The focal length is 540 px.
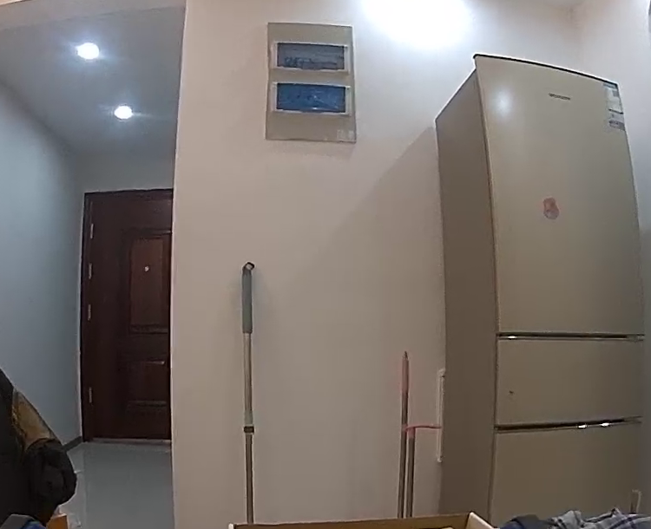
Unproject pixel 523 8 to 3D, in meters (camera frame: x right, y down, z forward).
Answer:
(0.897, -1.184, 2.097)

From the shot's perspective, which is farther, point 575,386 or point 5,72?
point 5,72

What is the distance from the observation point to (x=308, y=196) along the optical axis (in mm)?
1848

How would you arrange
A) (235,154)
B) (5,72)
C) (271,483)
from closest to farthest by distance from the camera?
1. (271,483)
2. (235,154)
3. (5,72)

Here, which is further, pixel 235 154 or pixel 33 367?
pixel 33 367

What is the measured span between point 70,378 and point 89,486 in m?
1.362

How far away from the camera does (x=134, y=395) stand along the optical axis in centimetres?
408.6

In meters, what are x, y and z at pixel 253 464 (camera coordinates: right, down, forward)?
(-0.238, 0.663, 1.678)

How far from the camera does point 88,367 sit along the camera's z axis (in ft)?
13.416

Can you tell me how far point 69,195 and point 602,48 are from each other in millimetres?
3864

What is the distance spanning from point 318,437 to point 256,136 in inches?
42.07

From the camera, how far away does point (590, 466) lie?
1.336 meters

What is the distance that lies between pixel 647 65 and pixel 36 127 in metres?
3.591

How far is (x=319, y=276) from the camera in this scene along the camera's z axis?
1811 millimetres

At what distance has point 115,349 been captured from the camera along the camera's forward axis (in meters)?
4.134

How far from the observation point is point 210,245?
5.853 feet

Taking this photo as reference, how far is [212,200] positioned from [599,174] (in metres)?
1.258

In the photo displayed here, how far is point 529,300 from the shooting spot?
1373 millimetres

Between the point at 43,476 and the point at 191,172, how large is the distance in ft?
3.648

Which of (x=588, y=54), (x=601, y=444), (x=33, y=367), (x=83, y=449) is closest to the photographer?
(x=601, y=444)

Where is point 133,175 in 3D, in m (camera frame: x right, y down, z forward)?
(-1.626, -0.811, 4.370)

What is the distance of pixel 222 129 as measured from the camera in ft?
6.063

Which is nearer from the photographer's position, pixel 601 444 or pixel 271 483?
pixel 601 444
